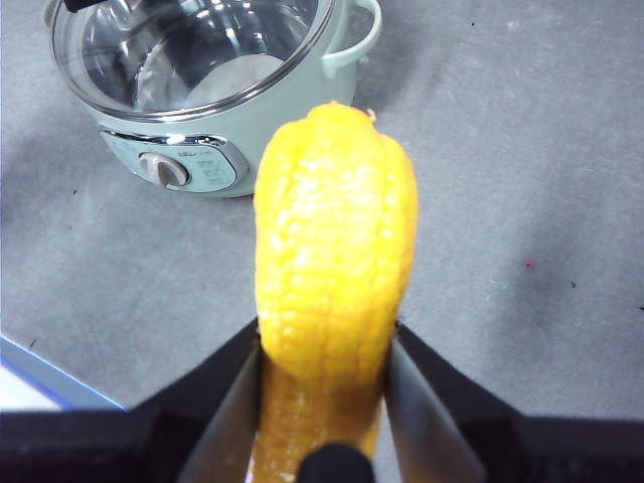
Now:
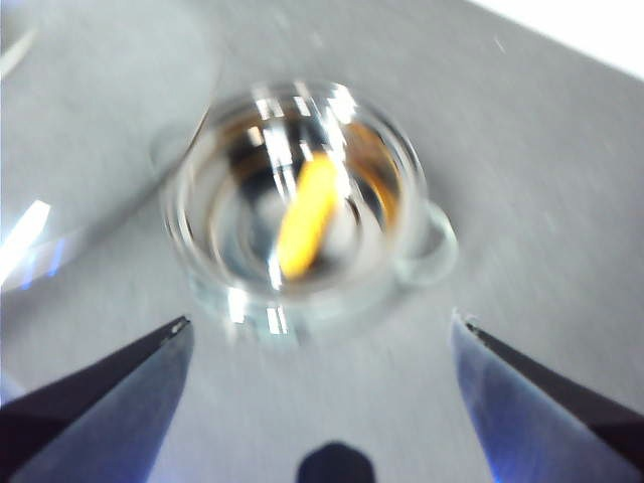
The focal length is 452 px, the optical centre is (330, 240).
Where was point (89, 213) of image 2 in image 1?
[20, 132]
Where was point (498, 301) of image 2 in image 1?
[461, 114]
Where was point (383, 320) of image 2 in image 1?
hidden
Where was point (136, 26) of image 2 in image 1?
out of view
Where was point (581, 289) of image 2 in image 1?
[552, 81]
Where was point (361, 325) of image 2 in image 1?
hidden
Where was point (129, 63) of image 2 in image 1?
out of view
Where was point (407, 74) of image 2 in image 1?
out of view
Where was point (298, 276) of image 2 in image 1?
hidden
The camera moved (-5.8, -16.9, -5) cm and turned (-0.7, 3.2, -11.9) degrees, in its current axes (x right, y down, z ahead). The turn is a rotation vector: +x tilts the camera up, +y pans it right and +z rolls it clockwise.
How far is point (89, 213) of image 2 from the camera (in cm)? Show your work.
Same point in image 1: (20, 132)
Lens distortion: small
With the camera's turn undone = (20, 132) rotated by (0.7, -3.2, 11.9) degrees = (12, 55)
Shift in y = 55 − 213 = -158 px
Pixels from centre = 55 − 240 = -185 px
Depth = (focal length × move down − pixels from centre × move ahead) / shift = (452 × (-16.9) − (-185) × (-5)) / (-158) = (-7638.8 − 925) / (-158) = -8563.8 / (-158) = 54.2 cm
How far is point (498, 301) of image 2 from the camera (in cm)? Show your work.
Same point in image 1: (461, 114)
Lens distortion: small
With the camera's turn undone = (461, 114) rotated by (0.7, -3.2, 11.9) degrees = (458, 137)
Shift in y = 137 − 301 = -164 px
Pixels from centre = 137 − 240 = -103 px
Depth = (focal length × move down − pixels from centre × move ahead) / shift = (452 × (-16.9) − (-103) × (-5)) / (-164) = (-7638.8 − 515) / (-164) = -8153.8 / (-164) = 49.7 cm
